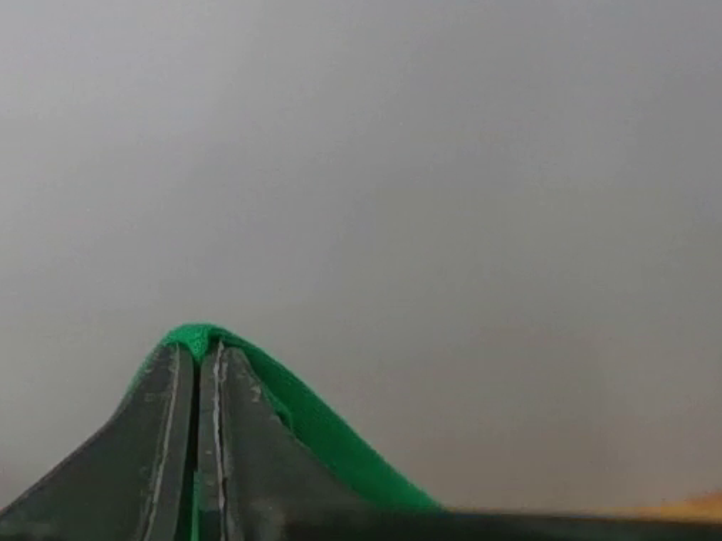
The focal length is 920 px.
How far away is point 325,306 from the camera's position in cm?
56.8

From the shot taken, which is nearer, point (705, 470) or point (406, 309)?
point (406, 309)

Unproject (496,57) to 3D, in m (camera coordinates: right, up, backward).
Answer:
(0.061, 0.101, -0.452)

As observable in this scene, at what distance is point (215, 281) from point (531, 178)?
188mm

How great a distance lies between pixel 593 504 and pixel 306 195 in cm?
36.9

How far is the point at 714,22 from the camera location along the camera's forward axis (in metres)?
0.447

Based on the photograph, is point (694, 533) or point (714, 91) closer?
point (694, 533)

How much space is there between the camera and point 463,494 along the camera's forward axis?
0.718 metres

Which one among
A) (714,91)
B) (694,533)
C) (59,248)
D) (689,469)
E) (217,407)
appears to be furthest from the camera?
(689,469)

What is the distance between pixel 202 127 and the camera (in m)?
0.470

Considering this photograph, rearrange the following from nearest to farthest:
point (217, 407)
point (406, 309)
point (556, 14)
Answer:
1. point (217, 407)
2. point (556, 14)
3. point (406, 309)

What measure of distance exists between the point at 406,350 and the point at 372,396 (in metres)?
0.051

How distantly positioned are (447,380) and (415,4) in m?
0.273

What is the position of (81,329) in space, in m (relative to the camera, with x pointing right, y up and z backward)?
(-0.181, -0.038, -0.575)

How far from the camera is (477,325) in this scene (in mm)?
585

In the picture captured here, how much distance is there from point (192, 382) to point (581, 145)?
15.76 inches

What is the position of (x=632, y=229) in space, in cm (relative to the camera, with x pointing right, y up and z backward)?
(14.4, 2.2, -53.4)

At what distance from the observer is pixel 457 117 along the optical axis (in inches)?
18.71

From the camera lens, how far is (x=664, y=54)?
0.457 meters

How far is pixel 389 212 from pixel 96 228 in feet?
0.549

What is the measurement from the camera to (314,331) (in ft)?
1.912

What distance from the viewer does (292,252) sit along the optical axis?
0.536 meters
